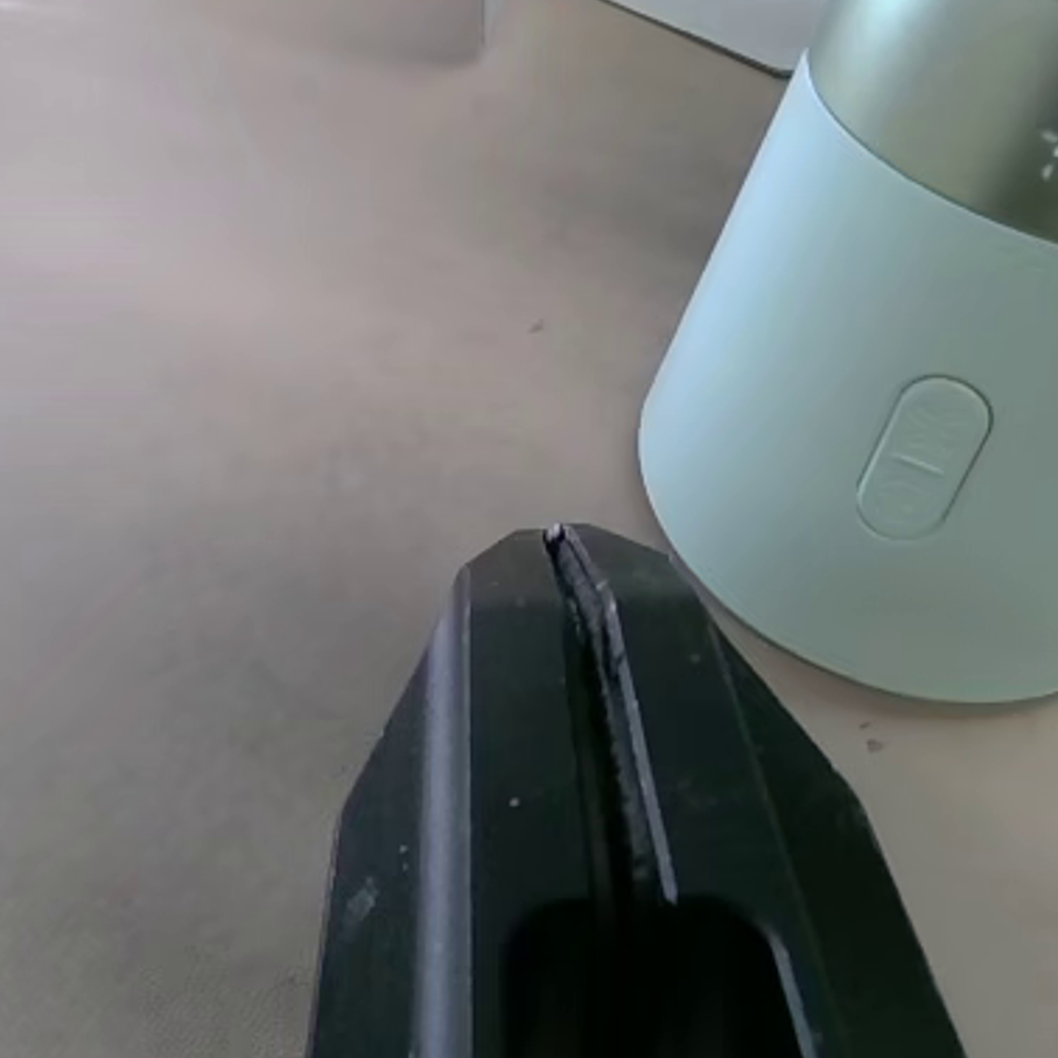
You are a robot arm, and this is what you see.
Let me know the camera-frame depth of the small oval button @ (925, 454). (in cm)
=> 13
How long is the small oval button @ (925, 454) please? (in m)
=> 0.02
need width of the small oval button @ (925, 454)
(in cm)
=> 1
